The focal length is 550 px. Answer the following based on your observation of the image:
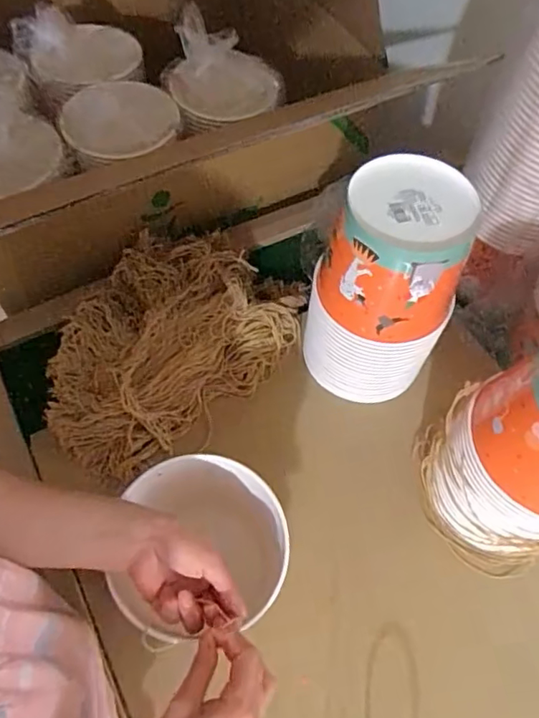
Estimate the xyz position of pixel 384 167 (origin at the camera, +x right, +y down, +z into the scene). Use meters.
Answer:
(0.115, -0.192, 0.553)

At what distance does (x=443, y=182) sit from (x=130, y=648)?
577mm

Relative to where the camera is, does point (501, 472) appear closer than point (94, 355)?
Yes

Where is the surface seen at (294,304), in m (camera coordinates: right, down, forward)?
(0.034, -0.075, 0.764)

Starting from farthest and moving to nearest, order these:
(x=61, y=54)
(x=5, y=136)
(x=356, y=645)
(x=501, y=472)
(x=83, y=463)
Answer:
(x=61, y=54) > (x=5, y=136) > (x=83, y=463) > (x=356, y=645) > (x=501, y=472)

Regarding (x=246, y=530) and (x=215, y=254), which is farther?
(x=215, y=254)

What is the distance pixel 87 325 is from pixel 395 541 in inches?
18.51

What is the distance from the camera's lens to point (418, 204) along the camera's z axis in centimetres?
54.3

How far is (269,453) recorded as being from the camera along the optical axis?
688mm

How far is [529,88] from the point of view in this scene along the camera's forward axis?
1.834 feet

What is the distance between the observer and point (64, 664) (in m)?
0.419

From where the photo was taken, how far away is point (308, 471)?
67.9 cm

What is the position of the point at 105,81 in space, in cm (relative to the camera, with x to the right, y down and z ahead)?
(-24.9, -42.1, 83.7)

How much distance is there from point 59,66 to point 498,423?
2.654 feet

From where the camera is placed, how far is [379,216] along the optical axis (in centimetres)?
53.5

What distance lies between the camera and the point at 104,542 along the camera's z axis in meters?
0.452

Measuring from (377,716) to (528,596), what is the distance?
0.689 feet

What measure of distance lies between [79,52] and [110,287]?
15.81 inches

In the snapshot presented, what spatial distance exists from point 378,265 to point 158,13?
2.807 feet

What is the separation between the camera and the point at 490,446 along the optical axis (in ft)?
1.734

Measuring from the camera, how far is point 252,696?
0.395 meters

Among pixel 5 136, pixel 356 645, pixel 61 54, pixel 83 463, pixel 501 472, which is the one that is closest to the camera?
pixel 501 472

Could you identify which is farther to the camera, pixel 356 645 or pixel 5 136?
pixel 5 136
